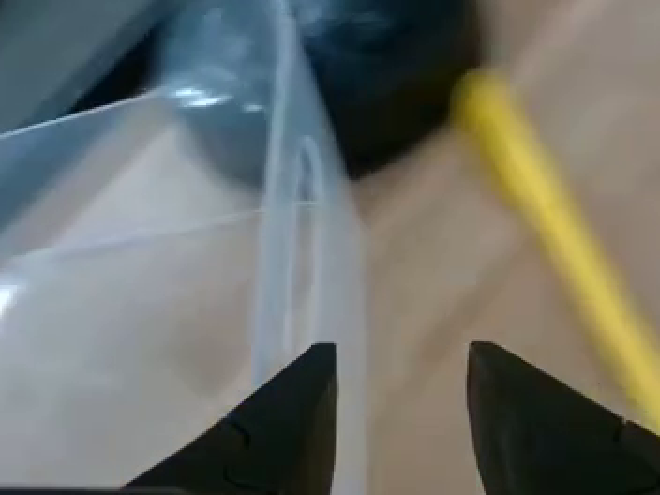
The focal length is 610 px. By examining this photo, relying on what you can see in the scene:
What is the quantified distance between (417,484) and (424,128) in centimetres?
11.6

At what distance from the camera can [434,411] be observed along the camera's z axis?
15.0 centimetres

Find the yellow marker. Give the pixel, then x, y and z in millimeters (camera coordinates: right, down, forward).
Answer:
[572, 263], at (64, 4, 159)

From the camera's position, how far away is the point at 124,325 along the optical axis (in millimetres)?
207

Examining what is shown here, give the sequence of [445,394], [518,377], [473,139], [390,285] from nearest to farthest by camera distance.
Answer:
[518,377] < [445,394] < [390,285] < [473,139]

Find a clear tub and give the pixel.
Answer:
(102, 263)

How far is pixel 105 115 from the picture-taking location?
276 millimetres

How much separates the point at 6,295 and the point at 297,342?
0.419 ft

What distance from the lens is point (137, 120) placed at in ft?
0.897

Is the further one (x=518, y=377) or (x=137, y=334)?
(x=137, y=334)

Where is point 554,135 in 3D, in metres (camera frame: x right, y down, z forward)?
(0.069, -0.034, 0.188)

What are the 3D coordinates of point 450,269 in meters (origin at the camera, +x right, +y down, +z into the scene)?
(0.034, 0.006, 0.172)

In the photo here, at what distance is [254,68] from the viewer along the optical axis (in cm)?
20.2

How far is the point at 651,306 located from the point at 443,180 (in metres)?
0.070

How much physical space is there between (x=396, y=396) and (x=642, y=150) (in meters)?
0.101

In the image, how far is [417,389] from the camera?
0.507 feet

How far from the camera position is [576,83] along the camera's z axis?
19.8cm

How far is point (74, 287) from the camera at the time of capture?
0.735ft

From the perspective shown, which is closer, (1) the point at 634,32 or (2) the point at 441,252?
(2) the point at 441,252
